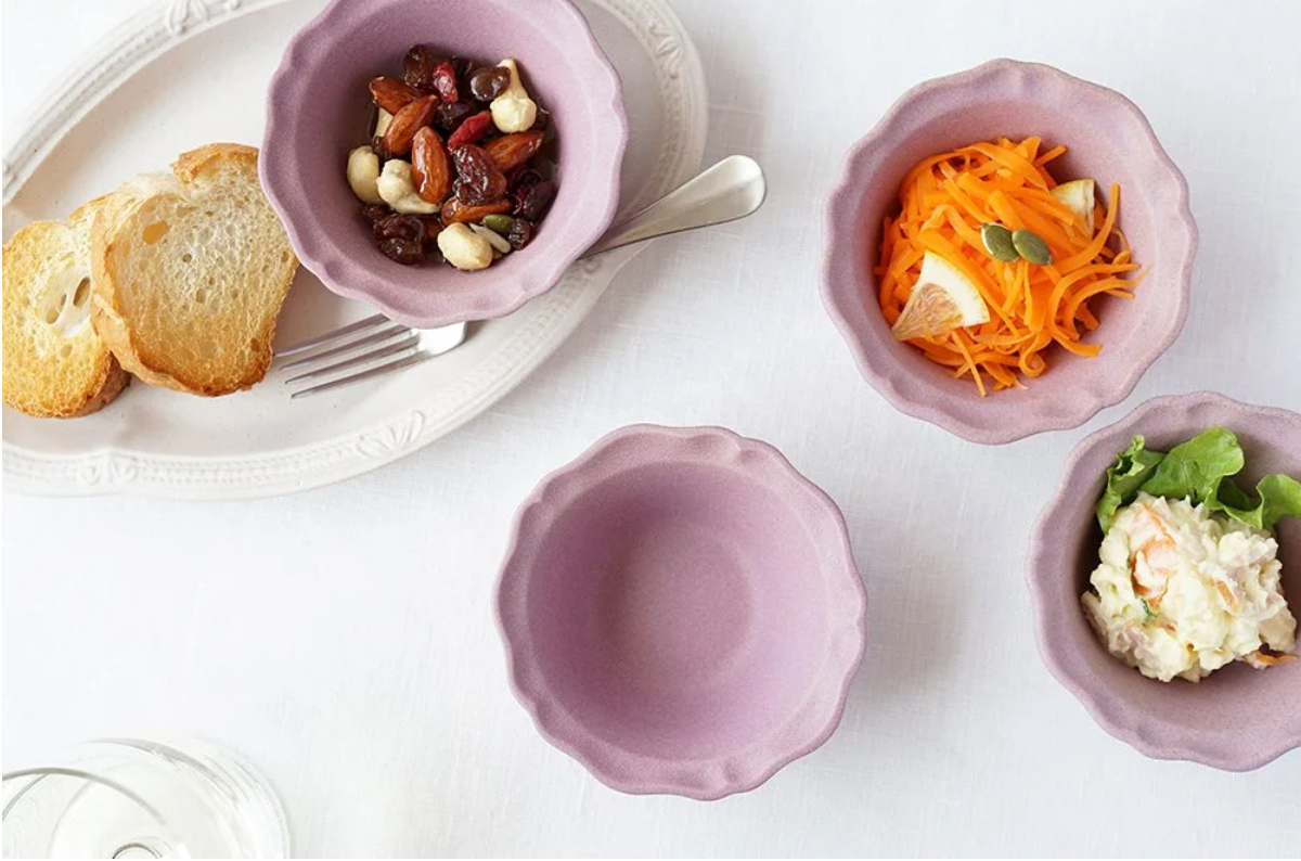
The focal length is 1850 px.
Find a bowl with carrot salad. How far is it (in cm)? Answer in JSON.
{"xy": [1007, 249], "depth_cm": 58.5}
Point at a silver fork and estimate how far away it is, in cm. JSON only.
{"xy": [428, 344], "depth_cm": 63.8}
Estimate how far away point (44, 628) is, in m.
0.661
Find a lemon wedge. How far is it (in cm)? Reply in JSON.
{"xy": [939, 302], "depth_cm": 59.5}
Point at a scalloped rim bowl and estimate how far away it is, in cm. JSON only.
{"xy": [1091, 154], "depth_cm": 60.2}
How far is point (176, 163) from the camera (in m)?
0.637
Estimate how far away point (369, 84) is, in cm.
62.6
